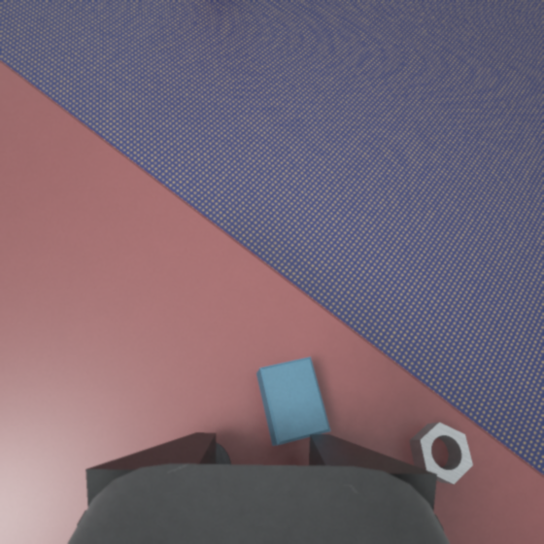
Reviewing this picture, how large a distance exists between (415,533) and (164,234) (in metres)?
0.15

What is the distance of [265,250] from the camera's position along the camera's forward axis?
0.94 metres

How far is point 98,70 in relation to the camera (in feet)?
3.49

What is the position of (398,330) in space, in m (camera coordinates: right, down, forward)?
(0.269, 0.125, 0.918)

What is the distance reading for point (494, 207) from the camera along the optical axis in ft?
3.56

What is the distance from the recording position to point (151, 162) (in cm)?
98.5

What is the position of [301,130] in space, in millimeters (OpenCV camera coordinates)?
(74, -355, 1086)

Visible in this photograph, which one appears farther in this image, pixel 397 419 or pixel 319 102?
pixel 319 102

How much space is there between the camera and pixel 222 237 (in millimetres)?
199

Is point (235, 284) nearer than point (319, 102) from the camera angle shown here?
Yes

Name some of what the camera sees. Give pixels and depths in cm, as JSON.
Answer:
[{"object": "block", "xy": [291, 401], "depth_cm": 16.1}, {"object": "nut", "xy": [454, 449], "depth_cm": 17.3}]

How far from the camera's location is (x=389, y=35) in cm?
127.0

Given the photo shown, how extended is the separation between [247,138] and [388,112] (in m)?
0.40

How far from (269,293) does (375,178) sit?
3.081ft

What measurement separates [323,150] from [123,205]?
0.94 m

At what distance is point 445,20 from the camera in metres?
1.33

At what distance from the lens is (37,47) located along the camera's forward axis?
1062mm

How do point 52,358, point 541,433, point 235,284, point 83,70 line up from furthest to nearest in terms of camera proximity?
1. point 83,70
2. point 541,433
3. point 235,284
4. point 52,358
